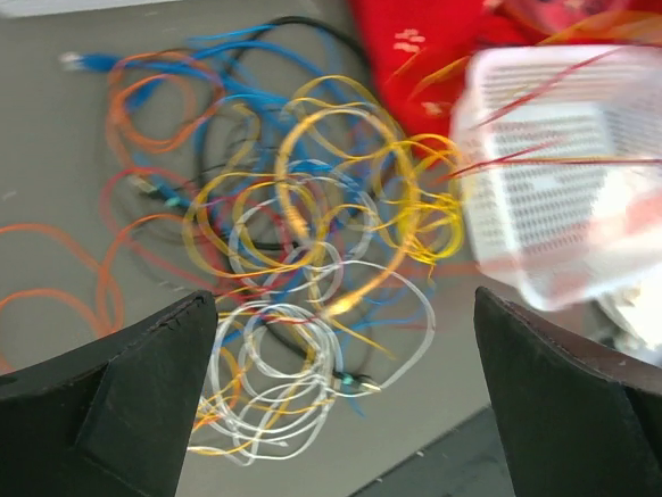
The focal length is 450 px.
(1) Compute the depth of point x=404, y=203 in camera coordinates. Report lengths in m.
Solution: 0.495 m
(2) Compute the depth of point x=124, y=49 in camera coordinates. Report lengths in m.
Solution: 0.402 m
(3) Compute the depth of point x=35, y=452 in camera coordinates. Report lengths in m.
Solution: 0.065 m
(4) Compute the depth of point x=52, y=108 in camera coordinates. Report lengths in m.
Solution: 0.378 m
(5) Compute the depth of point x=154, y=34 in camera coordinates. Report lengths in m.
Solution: 0.413 m
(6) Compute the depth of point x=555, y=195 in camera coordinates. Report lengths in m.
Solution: 0.580 m
